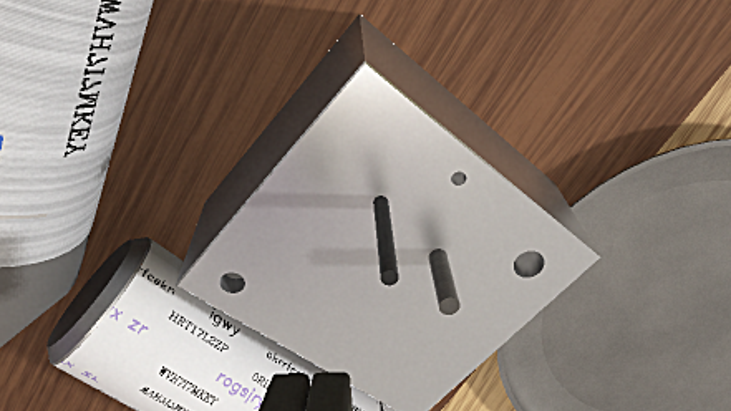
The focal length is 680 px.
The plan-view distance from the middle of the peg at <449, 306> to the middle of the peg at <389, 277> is 3cm.
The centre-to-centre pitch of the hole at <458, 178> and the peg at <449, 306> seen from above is 3cm.
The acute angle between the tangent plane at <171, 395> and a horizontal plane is 3 degrees.
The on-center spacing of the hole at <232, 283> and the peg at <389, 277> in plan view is 5cm.
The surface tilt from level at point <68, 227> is 66 degrees.
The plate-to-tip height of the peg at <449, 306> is 3cm.
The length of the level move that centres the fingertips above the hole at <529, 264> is 7cm.
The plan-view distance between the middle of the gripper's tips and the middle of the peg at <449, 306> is 4cm.
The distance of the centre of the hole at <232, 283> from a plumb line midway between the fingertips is 3cm.
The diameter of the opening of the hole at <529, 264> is 1cm.
